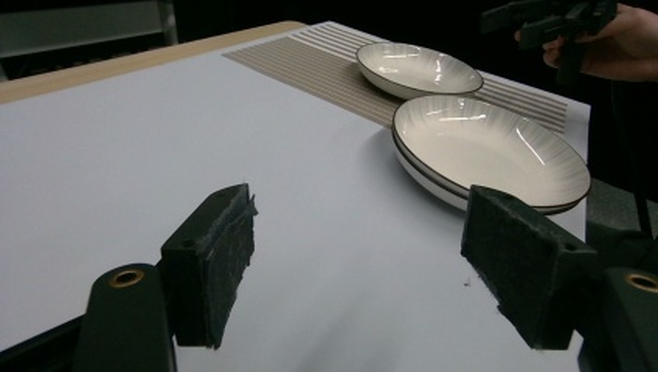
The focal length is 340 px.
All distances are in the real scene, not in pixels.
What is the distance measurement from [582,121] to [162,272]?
1.922 feet

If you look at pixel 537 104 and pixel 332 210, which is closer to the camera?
pixel 332 210

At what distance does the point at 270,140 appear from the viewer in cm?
33.5

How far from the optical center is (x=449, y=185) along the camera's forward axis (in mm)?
259

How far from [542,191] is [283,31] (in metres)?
0.494

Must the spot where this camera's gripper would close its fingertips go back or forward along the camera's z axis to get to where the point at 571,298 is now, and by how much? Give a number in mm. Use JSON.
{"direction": "back", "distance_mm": 44}

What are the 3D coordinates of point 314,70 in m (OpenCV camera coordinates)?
(-0.022, -0.168, 0.487)

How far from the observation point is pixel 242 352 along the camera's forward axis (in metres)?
0.179

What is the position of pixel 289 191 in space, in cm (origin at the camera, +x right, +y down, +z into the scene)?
(-3.3, 0.4, 28.2)

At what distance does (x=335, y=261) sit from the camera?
0.235 meters

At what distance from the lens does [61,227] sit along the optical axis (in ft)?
0.731

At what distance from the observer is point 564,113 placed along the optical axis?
0.492m

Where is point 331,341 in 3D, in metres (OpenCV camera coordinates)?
(0.001, 0.088, 0.191)

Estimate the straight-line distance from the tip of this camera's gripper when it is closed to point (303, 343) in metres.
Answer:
0.112

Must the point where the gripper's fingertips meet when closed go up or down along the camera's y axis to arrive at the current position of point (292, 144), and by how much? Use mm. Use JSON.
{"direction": "up", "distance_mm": 49}

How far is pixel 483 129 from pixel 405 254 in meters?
0.199

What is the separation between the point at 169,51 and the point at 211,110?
0.602ft

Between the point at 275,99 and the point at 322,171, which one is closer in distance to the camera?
the point at 322,171

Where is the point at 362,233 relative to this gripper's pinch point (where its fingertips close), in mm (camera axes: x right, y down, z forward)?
(16, 29, 145)

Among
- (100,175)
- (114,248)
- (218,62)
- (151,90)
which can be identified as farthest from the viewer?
(218,62)

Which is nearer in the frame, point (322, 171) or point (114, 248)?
point (114, 248)

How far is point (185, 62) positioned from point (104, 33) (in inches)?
57.43

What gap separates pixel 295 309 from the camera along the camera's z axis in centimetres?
20.3

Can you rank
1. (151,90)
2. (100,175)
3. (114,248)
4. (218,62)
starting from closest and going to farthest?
1. (114,248)
2. (100,175)
3. (151,90)
4. (218,62)

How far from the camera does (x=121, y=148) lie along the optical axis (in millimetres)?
293

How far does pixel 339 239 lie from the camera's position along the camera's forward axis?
25.1cm

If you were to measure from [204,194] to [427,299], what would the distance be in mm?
183
